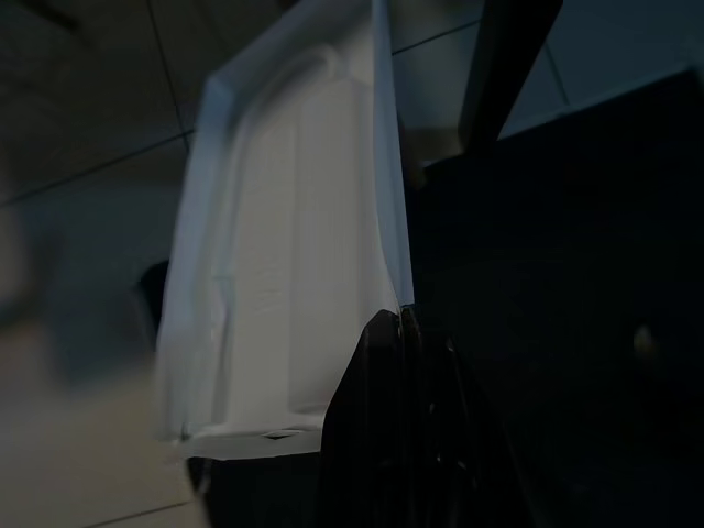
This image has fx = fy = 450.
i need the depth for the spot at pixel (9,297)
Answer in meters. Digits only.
0.859
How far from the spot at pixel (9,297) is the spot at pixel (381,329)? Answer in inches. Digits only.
40.4
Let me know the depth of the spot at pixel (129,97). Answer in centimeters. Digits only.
82.8
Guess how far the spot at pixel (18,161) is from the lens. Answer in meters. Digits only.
0.865
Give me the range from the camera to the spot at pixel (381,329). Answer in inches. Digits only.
3.6
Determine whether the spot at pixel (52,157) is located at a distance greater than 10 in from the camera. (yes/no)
Yes
